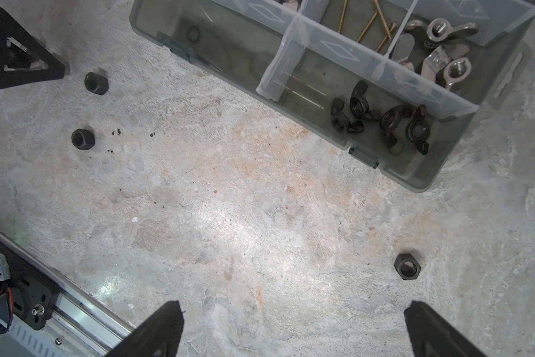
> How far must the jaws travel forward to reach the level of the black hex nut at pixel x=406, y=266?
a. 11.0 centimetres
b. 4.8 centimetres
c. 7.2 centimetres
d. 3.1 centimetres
a. 11.0 centimetres
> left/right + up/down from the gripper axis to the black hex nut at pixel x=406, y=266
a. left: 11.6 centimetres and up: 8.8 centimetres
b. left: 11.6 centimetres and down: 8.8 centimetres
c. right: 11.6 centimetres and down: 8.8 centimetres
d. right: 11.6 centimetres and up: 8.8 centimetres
c. right: 11.6 centimetres and down: 8.8 centimetres
